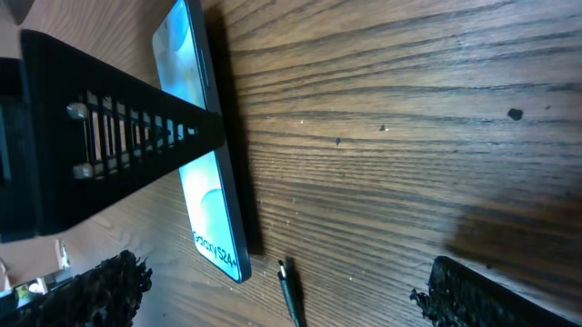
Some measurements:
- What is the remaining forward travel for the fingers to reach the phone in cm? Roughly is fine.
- 10cm.
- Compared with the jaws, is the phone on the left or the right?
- Left.
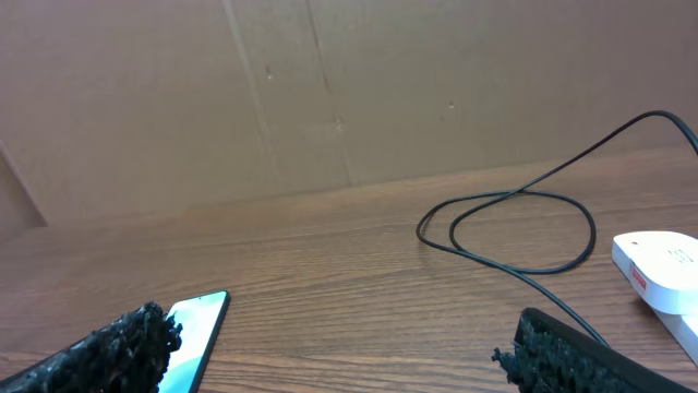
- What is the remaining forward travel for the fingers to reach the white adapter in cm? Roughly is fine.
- 17cm.
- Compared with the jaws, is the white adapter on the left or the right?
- Right.
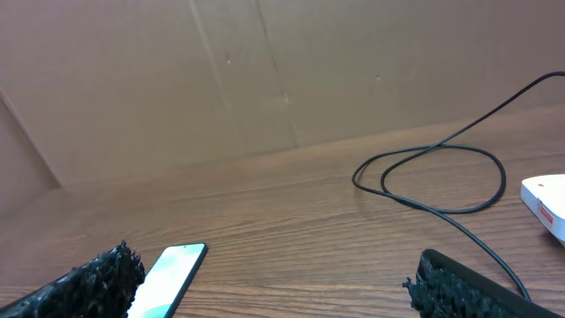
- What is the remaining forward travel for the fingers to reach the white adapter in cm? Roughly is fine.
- 19cm.
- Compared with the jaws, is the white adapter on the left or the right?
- Right.
